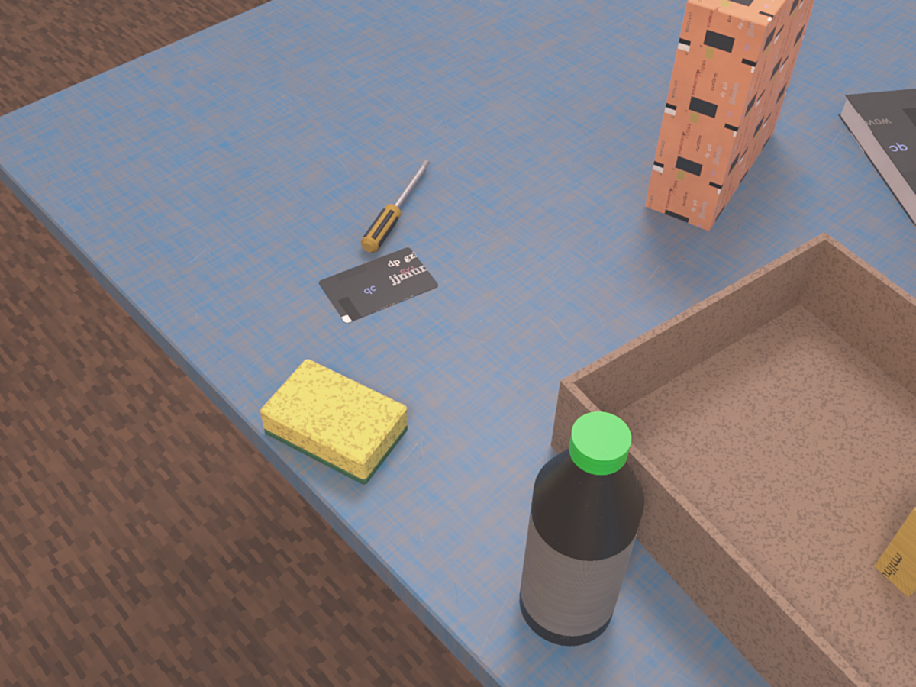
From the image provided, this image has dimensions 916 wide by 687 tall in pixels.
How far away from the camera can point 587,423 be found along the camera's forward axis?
1.651ft

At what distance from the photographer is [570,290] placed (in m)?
0.818

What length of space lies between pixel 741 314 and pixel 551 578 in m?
0.295

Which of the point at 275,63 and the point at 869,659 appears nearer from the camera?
the point at 869,659

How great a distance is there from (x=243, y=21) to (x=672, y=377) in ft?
2.090

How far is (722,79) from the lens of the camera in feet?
2.501

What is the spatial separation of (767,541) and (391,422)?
26.7cm

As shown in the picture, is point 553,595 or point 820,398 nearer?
point 553,595

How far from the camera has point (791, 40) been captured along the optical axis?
836mm

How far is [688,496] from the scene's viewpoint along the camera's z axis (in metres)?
0.686

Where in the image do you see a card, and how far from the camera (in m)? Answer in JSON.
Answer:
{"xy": [377, 285], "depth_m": 0.818}

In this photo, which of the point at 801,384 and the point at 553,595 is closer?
the point at 553,595

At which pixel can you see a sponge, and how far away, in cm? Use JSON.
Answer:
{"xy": [335, 420], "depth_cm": 69.2}

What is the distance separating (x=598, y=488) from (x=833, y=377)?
33.5cm

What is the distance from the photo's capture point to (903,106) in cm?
95.3

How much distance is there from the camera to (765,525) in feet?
2.203

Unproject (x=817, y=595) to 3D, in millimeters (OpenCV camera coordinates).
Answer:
(232, 163, 638)

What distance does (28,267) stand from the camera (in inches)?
76.69

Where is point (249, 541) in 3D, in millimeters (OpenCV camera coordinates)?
(-328, 312, 1558)
